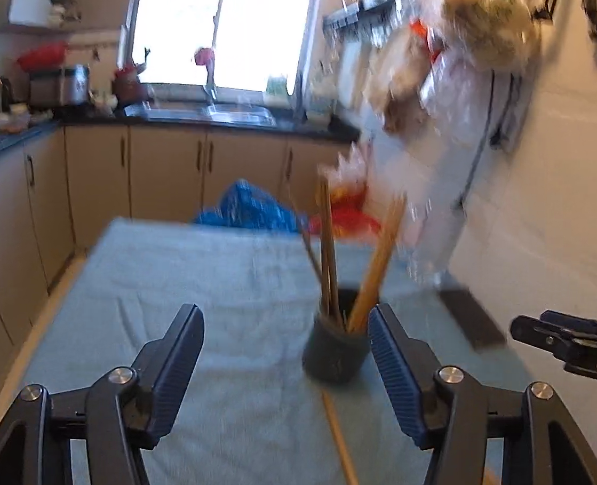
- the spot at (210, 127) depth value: 136.1 cm.
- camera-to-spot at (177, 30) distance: 161.4 cm.
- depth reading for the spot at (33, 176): 99.9 cm.
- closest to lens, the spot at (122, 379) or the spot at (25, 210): The spot at (122, 379).
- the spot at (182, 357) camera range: 9.2 cm.
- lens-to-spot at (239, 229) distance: 98.0 cm.
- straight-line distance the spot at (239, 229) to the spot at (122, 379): 92.1 cm.
